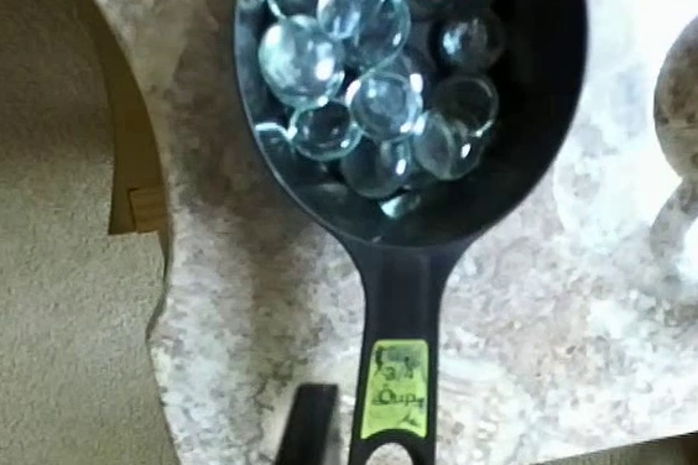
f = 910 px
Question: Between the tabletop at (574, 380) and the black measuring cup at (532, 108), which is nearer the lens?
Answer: The black measuring cup

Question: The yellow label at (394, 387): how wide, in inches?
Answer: 0.6 in

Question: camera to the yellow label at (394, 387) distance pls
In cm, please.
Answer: 22.6 cm

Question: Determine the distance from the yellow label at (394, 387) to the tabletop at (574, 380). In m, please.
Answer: 0.077 m

